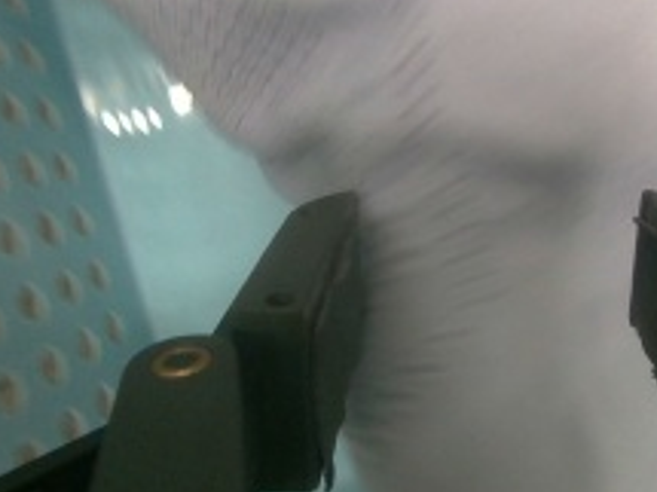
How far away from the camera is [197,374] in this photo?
7.0 centimetres

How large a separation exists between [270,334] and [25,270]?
10.5cm

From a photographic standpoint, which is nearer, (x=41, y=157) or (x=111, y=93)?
(x=41, y=157)

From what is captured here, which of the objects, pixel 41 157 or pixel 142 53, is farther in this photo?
pixel 142 53

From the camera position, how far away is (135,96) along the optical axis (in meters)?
0.203

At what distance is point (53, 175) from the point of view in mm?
180

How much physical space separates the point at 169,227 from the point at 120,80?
45 mm

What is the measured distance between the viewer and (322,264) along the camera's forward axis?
0.280 feet

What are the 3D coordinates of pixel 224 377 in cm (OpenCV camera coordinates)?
(-1.0, 1.3, 6.9)

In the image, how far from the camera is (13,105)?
6.69 inches

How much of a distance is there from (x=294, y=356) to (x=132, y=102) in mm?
150

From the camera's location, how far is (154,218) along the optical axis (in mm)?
208

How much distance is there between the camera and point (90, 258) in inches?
7.43

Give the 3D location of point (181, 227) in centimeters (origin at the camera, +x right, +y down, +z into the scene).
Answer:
(-4.3, -0.6, 20.8)

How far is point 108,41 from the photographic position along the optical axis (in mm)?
201

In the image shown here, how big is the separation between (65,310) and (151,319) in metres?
0.043

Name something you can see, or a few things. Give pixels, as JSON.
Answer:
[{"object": "cloth", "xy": [475, 68]}]
